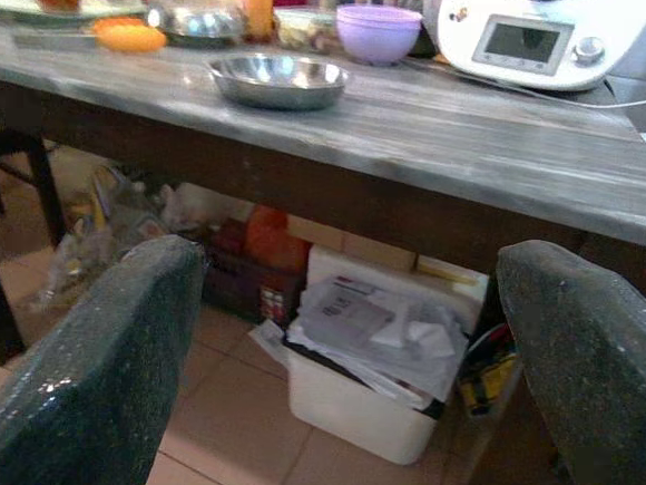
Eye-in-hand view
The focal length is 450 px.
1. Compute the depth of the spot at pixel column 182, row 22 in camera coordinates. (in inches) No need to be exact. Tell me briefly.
Estimated at 27 inches.
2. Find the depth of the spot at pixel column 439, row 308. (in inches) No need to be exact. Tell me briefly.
Roughly 34 inches from the viewpoint.
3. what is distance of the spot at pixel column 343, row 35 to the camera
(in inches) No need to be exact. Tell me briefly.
Approximately 28 inches.
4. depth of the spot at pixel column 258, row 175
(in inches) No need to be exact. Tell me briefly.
18 inches from the camera.
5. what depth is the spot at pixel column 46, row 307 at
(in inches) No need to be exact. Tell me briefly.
45 inches or so.
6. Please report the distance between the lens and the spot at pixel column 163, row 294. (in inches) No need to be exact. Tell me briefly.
3 inches.
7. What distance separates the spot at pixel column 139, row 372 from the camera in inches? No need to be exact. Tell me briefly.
3 inches from the camera.
